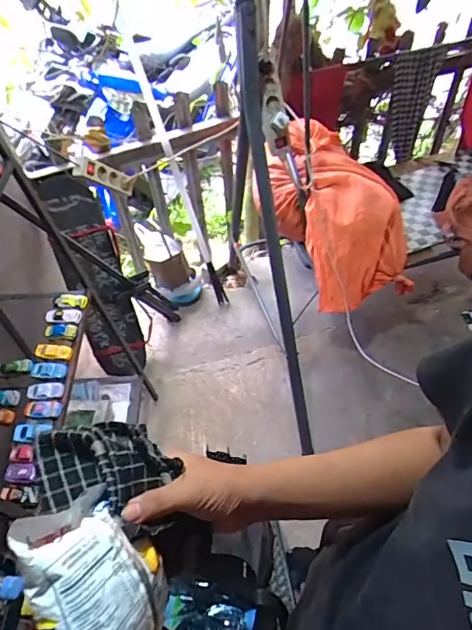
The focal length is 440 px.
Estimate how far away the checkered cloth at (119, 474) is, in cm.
36.1
